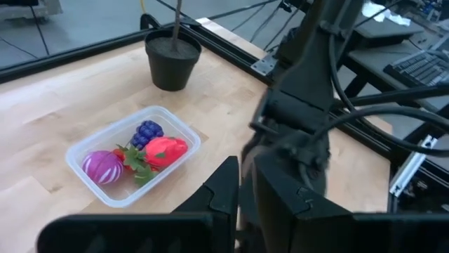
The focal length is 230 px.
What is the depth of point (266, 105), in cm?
23.8
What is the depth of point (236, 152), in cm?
46.0
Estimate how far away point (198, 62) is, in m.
0.65
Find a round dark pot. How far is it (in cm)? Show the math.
Pixel: (172, 59)
Endpoints: (149, 60), (197, 60)
Apparent size = 197 - 149 = 48 px
Physical size ≈ 10.2 cm
Depth = focal length · physical size / apparent size = 230 · 10.2 / 48 = 48.9 cm
